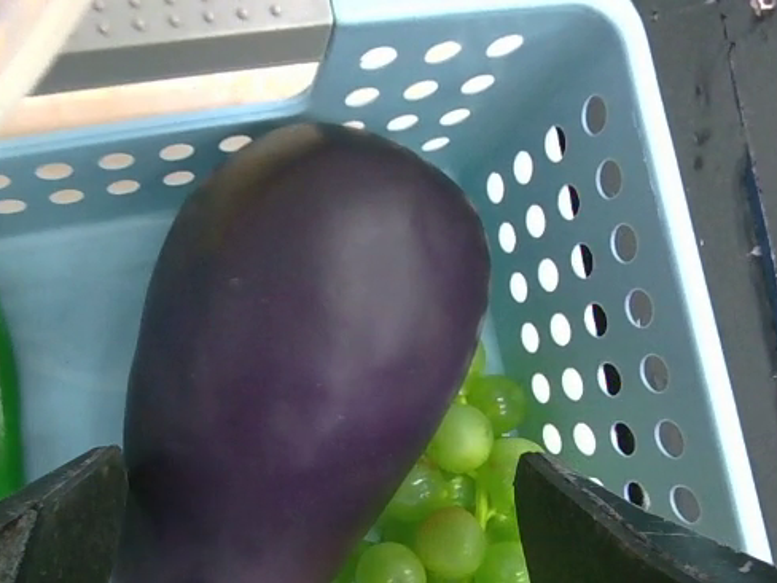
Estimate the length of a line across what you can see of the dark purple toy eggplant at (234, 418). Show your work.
True size ≈ 6.3 cm
Edge pixels: (130, 371), (393, 490)
Size in pixels = sqrt((393 - 130)^2 + (490 - 371)^2) = 289 px
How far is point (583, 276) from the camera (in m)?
0.17
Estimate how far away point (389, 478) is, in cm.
14.4
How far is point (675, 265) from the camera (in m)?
0.14
